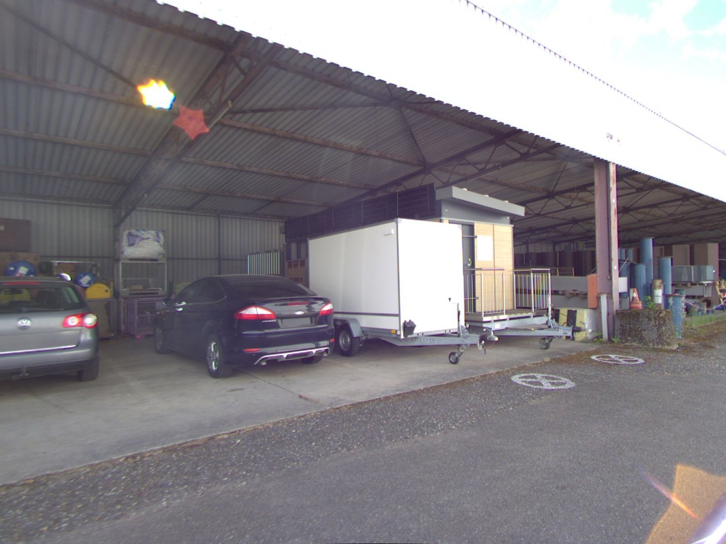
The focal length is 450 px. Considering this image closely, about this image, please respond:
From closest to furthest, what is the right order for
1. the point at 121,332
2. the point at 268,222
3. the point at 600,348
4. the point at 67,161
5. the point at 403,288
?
the point at 403,288, the point at 600,348, the point at 121,332, the point at 67,161, the point at 268,222

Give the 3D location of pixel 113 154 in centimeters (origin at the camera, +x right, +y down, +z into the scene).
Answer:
(-670, -304, 1231)

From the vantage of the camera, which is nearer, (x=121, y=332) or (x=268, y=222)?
(x=121, y=332)

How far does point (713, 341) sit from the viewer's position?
9406 millimetres

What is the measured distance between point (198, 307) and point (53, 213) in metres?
11.7

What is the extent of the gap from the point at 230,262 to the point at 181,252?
2010mm

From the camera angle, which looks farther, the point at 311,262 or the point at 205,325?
the point at 311,262

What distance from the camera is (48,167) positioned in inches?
511

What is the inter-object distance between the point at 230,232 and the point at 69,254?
5.74 m

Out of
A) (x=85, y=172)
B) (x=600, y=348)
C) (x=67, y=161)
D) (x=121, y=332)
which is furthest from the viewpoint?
(x=85, y=172)

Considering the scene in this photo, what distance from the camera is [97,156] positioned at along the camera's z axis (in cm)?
1229

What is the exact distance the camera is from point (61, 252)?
1574cm

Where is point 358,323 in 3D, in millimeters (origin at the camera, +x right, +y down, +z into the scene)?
(-74, 901, 8283)

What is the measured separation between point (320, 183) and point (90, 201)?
8.08 meters

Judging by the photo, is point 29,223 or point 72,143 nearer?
point 72,143

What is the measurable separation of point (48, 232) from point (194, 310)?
11.6m

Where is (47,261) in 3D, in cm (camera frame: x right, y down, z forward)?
(-964, -30, 1415)

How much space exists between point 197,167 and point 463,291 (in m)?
9.38

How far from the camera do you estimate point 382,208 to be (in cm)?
1098

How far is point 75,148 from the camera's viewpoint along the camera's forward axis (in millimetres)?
11683

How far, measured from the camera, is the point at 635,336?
904cm

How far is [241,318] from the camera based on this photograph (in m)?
6.24

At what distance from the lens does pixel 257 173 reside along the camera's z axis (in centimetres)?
1461
